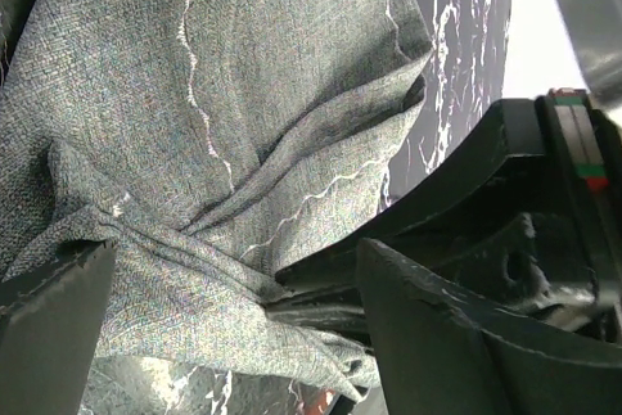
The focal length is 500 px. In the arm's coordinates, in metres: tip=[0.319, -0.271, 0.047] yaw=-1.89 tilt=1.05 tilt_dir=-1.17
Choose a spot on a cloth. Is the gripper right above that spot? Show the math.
Cloth: pixel (211, 95)
Where the gripper would land: (170, 230)
Error right in the picture ~ 0.030 m
Error up in the picture ~ 0.042 m
Picture right, in the arm's axes = (cos(yaw), sin(yaw)) = (cos(-1.89), sin(-1.89)) = (-0.314, -0.949)
Picture up, in the arm's axes = (-sin(yaw), cos(yaw)) = (0.949, -0.314)
Move = error right * picture right + error up * picture up = 0.030 * (-0.314, -0.949) + 0.042 * (0.949, -0.314) = (0.030, -0.042) m
Goal = tip + move = (0.319, -0.271) + (0.030, -0.042) = (0.349, -0.313) m
Length of the move = sqrt(0.030**2 + (-0.042)**2) = 0.052 m
Lined up (within 0.02 m)? 0.052 >= 0.02, so no
